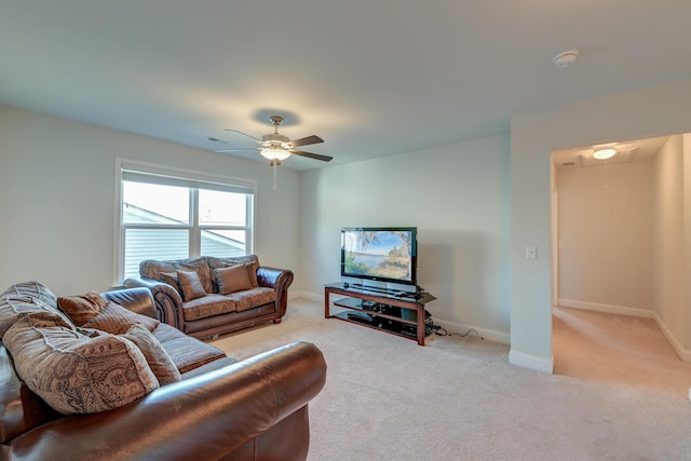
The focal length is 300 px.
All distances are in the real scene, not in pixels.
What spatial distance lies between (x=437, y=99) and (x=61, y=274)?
14.0 ft

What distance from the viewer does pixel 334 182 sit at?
523 cm

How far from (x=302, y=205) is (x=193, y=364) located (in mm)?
4120

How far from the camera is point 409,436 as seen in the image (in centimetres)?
186

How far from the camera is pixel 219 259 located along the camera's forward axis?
4.24 metres

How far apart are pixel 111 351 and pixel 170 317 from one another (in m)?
2.39

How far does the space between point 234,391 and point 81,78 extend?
2.74m

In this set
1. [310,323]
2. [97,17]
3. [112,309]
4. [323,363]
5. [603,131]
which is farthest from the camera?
[310,323]

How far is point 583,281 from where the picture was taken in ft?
16.0

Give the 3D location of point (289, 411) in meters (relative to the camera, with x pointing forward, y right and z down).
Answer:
(1.19, -0.22, 0.72)

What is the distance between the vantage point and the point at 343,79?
7.57 ft

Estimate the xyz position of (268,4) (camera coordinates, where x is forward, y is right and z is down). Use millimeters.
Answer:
(1556, -400, -1170)

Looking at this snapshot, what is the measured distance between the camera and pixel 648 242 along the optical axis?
4.40 metres

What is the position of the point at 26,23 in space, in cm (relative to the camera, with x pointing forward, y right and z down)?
(171, -182, -118)

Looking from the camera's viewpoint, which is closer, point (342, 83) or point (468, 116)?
point (342, 83)

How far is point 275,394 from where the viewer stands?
3.74 ft

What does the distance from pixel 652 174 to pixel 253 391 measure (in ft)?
19.5

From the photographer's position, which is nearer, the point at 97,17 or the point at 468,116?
the point at 97,17

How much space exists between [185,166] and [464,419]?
4338 millimetres

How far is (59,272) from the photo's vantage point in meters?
3.23

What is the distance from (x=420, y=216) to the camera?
4172mm

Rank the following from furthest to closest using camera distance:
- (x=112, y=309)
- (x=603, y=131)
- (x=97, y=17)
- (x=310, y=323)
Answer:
(x=310, y=323) > (x=603, y=131) > (x=112, y=309) > (x=97, y=17)

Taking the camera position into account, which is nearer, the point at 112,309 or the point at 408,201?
the point at 112,309
